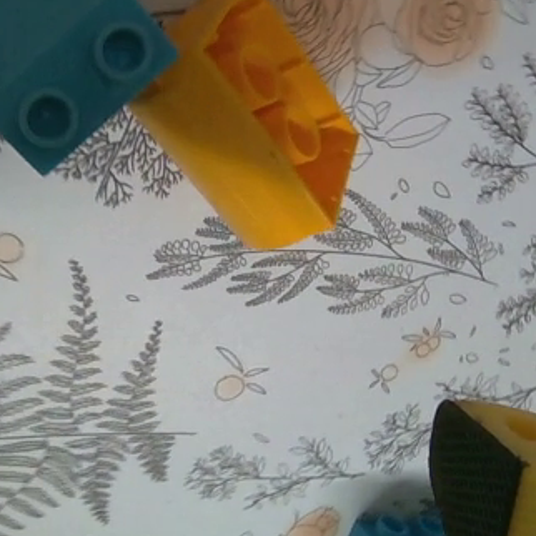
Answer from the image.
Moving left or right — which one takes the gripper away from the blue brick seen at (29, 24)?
right
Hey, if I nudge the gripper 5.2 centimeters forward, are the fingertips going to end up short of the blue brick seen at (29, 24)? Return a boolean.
false
